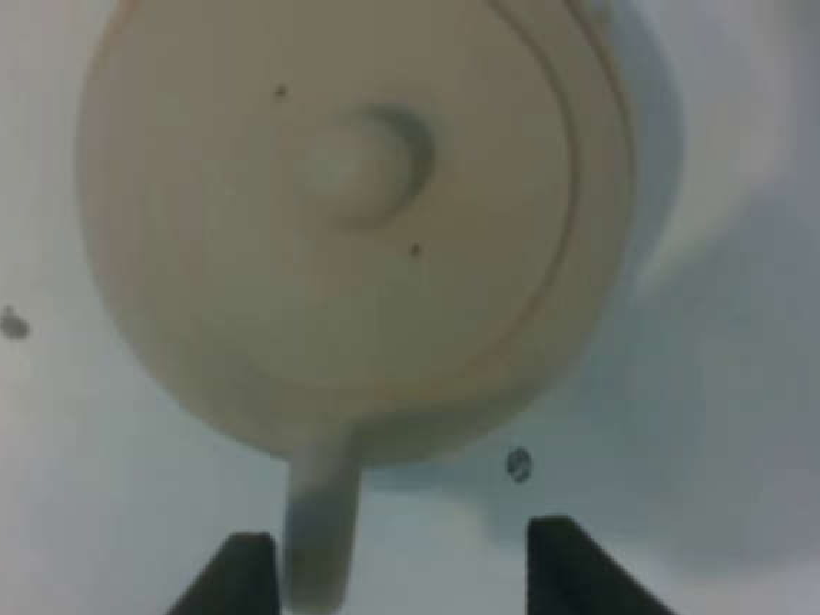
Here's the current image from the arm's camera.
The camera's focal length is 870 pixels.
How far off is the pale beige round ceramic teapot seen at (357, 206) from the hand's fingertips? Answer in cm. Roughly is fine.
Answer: 8 centimeters
